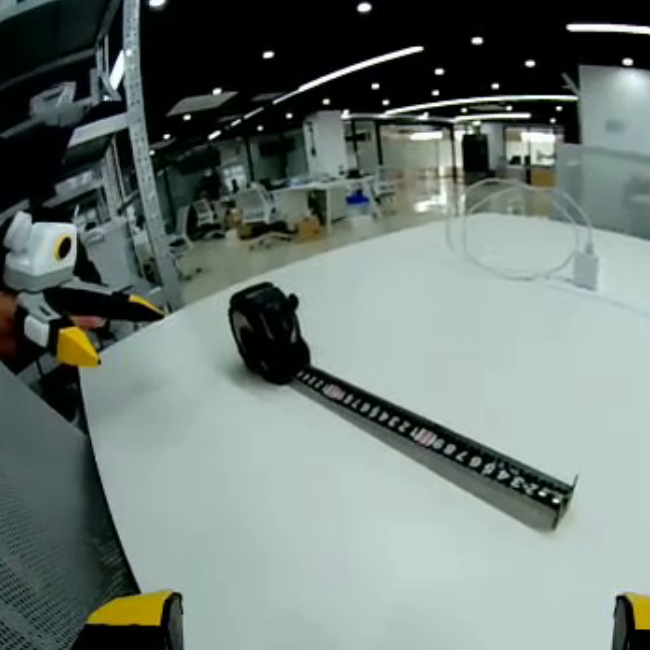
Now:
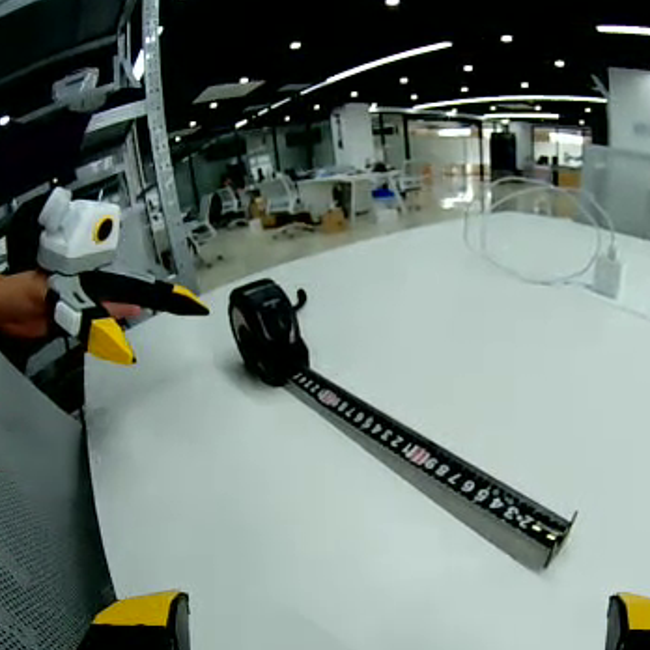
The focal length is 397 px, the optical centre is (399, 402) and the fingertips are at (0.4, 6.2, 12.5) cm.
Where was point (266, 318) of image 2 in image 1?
[269, 319]
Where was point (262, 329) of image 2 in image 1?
[265, 330]
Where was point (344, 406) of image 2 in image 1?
[350, 398]
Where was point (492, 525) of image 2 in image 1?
[500, 494]
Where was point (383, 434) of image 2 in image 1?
[390, 421]
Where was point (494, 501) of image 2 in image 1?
[500, 473]
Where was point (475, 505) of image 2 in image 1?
[483, 477]
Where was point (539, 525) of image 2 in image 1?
[544, 491]
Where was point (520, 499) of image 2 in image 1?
[524, 470]
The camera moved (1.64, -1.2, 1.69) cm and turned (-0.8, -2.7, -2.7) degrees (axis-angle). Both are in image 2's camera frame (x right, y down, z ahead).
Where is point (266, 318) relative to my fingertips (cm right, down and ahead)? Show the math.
Match in image 1: (269, 319)
Lens distortion: small
Corrected for the turn = (269, 319) rotated by (0.8, 2.7, 2.7) degrees = (293, 309)
Parallax in x = 293 − 266 = 27 px
Pixels from centre = 293 − 399 = -106 px
Depth = (focal length × move right − pixels from centre × move ahead) / parallax = (397 × 1.64 − (-106) × 1.69) / 27 = (651.08 − (-179.14)) / 27 = 830.22 / 27 = 30.7 cm
Right of the camera ≈ -10.9 cm
Down from the camera ≈ -6.9 cm
Offset = (right, down, depth) − fingertips = (-10.9, -6.9, 30.7) − (0.4, 6.2, 12.5) = (-11.3, -13.1, 18.2) cm
Would closing now pinch that exact spot? no
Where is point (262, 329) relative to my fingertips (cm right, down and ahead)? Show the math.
Match in image 1: (265, 330)
Lens distortion: small
Corrected for the turn = (265, 330) rotated by (0.8, 2.7, 2.7) degrees = (289, 320)
Parallax in x = 289 − 262 = 27 px
Pixels from centre = 289 − 399 = -110 px
Depth = (focal length × move right − pixels from centre × move ahead) / parallax = (397 × 1.64 − (-110) × 1.69) / 27 = (651.08 − (-185.9)) / 27 = 836.98 / 27 = 31.0 cm
Right of the camera ≈ -11.3 cm
Down from the camera ≈ -6.1 cm
Offset = (right, down, depth) − fingertips = (-11.3, -6.1, 31.0) − (0.4, 6.2, 12.5) = (-11.7, -12.3, 18.5) cm
Would closing now pinch that exact spot? no
